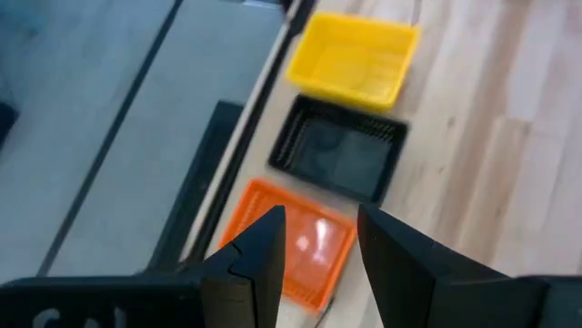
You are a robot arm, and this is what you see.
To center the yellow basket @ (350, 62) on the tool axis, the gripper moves 0.078 m right and 0.052 m up.
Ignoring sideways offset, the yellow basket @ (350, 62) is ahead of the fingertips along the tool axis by 0.397 m.
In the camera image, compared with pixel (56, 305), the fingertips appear higher.
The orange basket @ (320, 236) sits 0.312 m from the gripper's fingertips.
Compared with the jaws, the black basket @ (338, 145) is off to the right.
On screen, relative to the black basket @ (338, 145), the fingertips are lower.
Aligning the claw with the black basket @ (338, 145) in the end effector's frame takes 0.055 m right and 0.063 m down.
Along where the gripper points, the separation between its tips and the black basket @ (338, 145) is 0.323 m.
